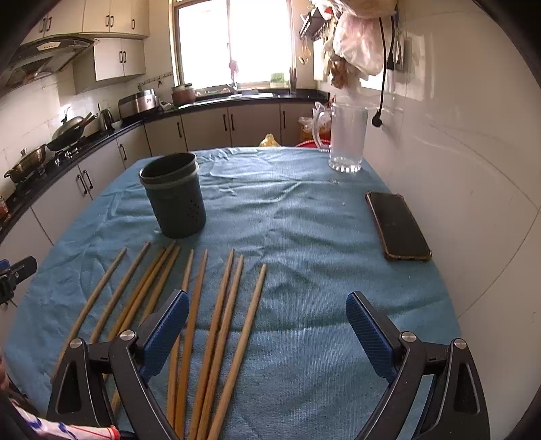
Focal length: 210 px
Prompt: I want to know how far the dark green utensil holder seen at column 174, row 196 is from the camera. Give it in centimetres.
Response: approx. 23.8 centimetres

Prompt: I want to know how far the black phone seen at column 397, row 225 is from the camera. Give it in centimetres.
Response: approx. 27.5 centimetres

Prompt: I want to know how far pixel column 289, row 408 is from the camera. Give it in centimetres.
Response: approx. 12.3 centimetres

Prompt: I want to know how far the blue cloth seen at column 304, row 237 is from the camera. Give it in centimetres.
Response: approx. 27.6 centimetres

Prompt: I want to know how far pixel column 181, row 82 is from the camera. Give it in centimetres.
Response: approx. 156.8 centimetres

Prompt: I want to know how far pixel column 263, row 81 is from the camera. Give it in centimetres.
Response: approx. 159.6 centimetres

